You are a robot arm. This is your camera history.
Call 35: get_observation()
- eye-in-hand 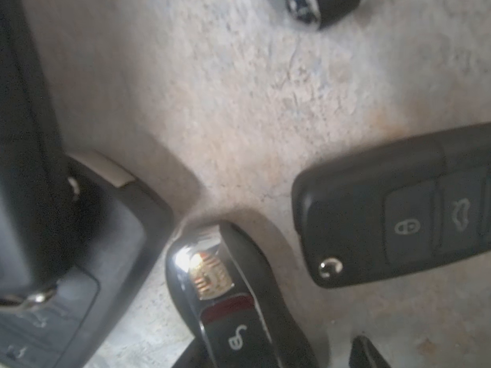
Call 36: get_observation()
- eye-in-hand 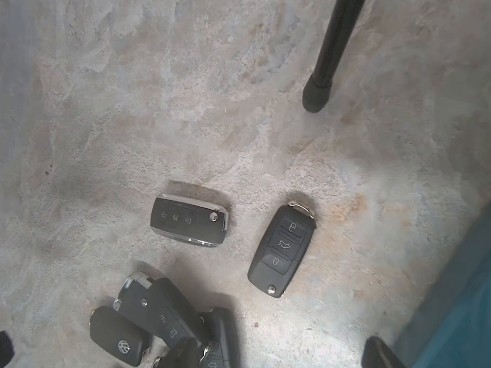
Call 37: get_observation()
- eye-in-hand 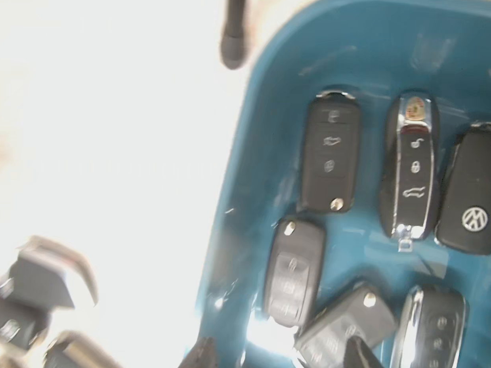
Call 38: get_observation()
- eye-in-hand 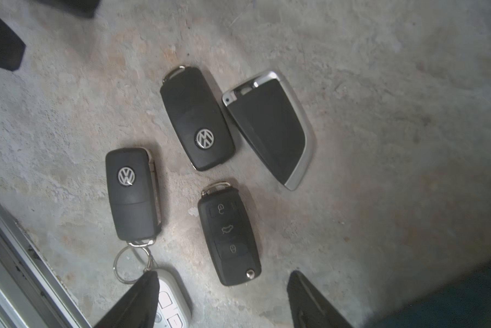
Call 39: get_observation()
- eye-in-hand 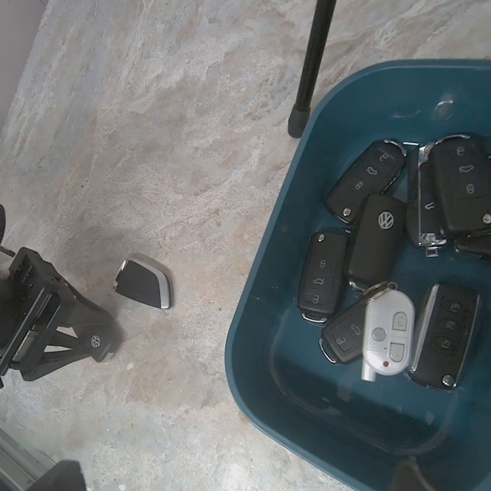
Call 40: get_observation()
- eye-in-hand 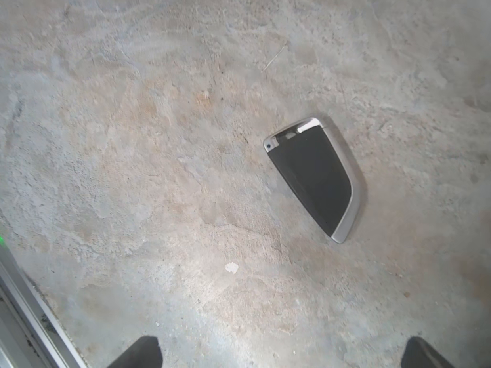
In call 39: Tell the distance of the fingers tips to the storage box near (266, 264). 16 centimeters
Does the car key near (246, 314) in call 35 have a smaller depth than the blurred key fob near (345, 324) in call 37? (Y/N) Y
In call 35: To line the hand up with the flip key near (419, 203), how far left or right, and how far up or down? right by 3 centimeters / up by 6 centimeters
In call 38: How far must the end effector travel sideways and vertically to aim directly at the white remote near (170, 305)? left by 4 centimeters / down by 7 centimeters
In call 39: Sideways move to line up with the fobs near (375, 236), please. right by 10 centimeters
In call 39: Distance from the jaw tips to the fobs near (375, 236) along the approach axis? 17 centimeters
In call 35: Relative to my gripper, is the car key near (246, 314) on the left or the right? left
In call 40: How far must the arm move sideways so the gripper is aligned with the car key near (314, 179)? right by 2 centimeters
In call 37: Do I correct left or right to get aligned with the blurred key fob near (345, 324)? right
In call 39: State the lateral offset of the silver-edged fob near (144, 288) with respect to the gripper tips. left by 10 centimeters
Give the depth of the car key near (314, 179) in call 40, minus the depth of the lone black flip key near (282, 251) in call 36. -4 centimeters
